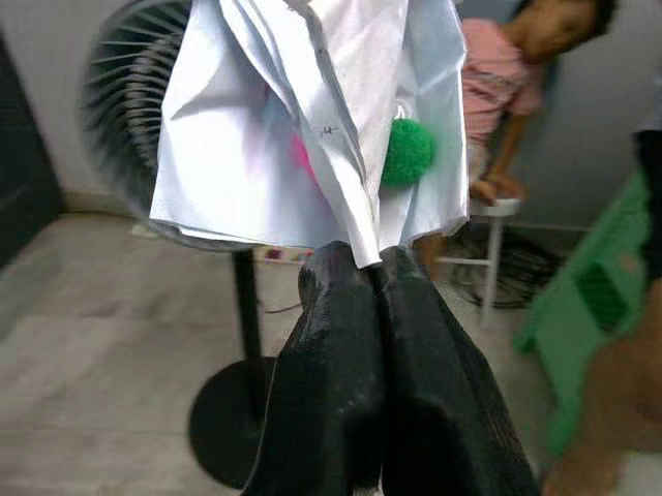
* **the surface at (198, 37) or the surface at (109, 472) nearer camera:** the surface at (198, 37)
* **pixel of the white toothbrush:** not in the image
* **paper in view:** yep
